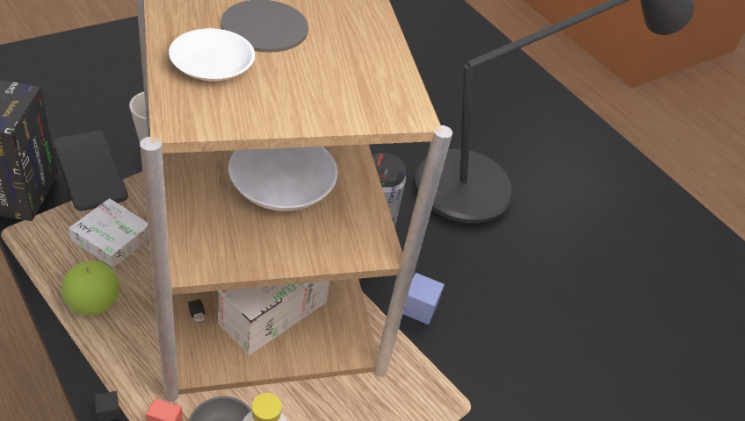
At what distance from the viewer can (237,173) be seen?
92.2cm

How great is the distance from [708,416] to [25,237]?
3.123 feet

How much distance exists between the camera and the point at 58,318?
3.357ft

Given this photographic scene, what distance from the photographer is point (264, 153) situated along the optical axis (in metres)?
0.96

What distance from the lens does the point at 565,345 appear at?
1.11 metres

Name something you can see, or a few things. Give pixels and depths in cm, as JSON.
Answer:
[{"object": "block", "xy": [107, 406], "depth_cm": 92.2}, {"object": "box", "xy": [110, 232], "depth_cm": 109.7}]

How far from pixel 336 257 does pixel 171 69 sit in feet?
0.89

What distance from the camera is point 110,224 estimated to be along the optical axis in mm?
1108

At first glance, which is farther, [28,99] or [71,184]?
[71,184]

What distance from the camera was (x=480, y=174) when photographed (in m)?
1.30

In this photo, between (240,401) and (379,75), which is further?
(240,401)

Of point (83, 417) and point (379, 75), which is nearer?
point (379, 75)

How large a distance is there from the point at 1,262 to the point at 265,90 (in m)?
1.40

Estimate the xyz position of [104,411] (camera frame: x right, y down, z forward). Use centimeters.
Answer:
(-30.7, 23.1, 91.9)

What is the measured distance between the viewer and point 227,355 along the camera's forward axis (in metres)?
1.00

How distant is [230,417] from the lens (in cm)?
95.6

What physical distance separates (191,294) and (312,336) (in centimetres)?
17.2

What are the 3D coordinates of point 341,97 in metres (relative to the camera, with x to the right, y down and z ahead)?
(-0.029, -0.106, 0.755)
